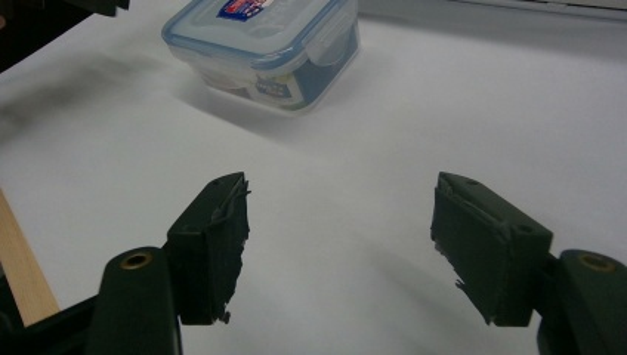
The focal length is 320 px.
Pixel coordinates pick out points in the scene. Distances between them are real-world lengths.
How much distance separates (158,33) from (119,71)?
0.060m

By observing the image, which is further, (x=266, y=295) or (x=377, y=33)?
(x=377, y=33)

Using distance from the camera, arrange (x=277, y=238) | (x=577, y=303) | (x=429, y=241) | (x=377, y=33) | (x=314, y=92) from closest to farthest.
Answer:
(x=577, y=303) < (x=429, y=241) < (x=277, y=238) < (x=314, y=92) < (x=377, y=33)

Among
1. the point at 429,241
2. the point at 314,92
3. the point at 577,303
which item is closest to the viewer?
the point at 577,303

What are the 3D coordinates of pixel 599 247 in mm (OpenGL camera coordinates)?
(114, -27, -126)

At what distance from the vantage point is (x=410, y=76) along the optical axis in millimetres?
206

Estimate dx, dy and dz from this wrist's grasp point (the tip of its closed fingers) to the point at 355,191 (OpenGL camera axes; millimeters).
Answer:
(14, 1, -58)

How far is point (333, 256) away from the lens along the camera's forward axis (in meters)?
0.154

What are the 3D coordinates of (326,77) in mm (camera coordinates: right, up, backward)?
(9, 65, -207)

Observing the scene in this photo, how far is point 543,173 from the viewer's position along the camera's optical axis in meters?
0.148

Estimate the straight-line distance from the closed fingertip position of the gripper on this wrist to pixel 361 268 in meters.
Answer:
0.051

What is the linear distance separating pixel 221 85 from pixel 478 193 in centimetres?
20.0

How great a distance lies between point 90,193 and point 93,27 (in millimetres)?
281

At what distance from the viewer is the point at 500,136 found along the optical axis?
6.49 inches

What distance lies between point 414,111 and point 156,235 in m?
0.171

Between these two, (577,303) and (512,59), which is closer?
(577,303)

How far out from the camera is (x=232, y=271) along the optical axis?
3.42 inches

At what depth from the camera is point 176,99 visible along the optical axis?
26.3cm

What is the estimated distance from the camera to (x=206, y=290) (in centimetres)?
7.3

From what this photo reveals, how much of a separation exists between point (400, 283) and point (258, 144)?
0.122 metres

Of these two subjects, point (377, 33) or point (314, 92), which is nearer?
point (314, 92)

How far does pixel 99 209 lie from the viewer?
21.8 centimetres

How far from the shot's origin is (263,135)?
213mm

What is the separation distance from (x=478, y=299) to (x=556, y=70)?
0.164 metres

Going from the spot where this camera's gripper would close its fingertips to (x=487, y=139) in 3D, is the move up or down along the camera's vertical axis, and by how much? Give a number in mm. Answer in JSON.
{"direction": "up", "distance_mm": 28}

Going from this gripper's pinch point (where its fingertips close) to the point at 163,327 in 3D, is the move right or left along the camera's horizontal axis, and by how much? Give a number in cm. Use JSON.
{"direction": "left", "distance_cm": 3.4}

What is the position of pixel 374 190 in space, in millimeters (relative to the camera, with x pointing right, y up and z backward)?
(33, -6, -168)
